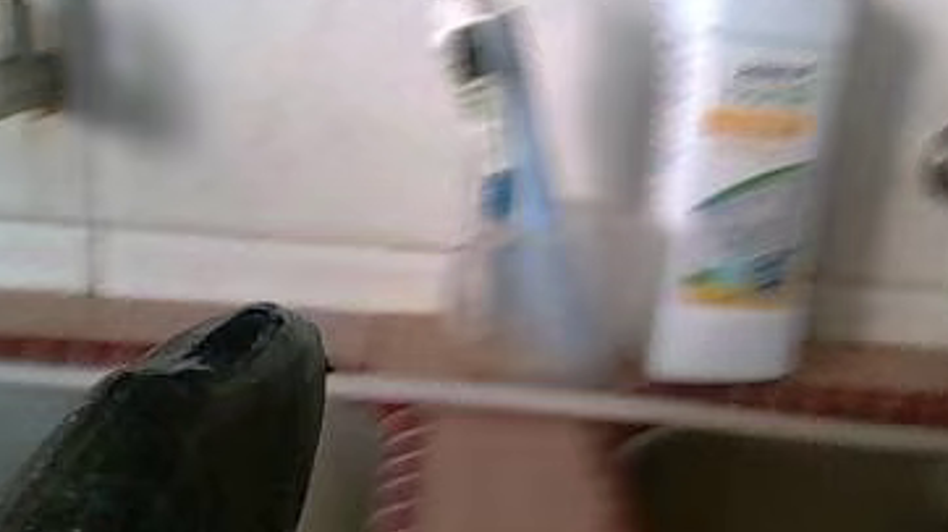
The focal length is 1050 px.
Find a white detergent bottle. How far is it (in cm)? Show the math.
Position in the image: (760, 11)
Opposite edges: (659, 122), (830, 146)
Size in the image = √((830 - 659)² + (146 - 122)²) = 173 px
Actual size ≈ 7.9 cm
Distance = focal length × actual size / size in the image = 1050 × 7.9 / 173 = 47.9 cm
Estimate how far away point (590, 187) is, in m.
0.550
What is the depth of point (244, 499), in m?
0.079
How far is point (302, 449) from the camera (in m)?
0.095
